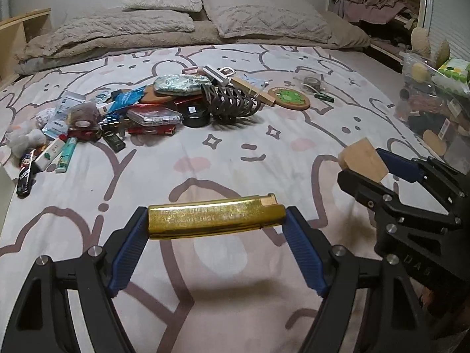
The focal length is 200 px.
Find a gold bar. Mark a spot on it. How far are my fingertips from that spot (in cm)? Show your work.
Where the fingertips would meet: at (214, 208), depth ≈ 13.1 cm
Gold bar: at (219, 216), depth ≈ 10.5 cm
Ahead = object depth - fingertip depth = 10.5 - 13.1 = -2.6 cm
Right of the fingertips ≈ 0.3 cm
Down from the fingertips ≈ -0.2 cm
Distance = √(ahead² + right² + down²) = √((-2.6)² + 0.3² + (-0.2)²) = 2.6 cm
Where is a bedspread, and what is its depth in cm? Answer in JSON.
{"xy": [232, 296], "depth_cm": 14.0}
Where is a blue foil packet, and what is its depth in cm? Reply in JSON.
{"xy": [126, 99], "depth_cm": 32.5}
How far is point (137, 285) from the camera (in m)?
0.142
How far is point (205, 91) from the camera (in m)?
0.301
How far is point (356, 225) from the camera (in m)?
0.184
